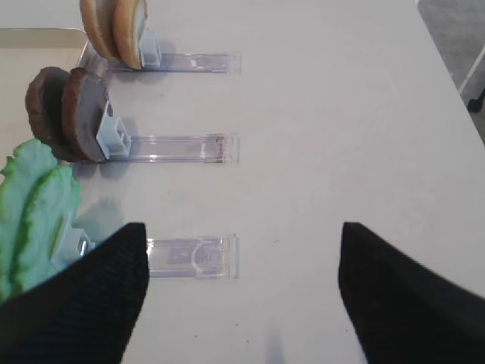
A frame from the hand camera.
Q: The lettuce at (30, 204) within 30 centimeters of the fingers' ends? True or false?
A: True
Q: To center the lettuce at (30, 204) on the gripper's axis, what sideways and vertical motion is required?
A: Left by 12.8 centimeters / down by 3.3 centimeters
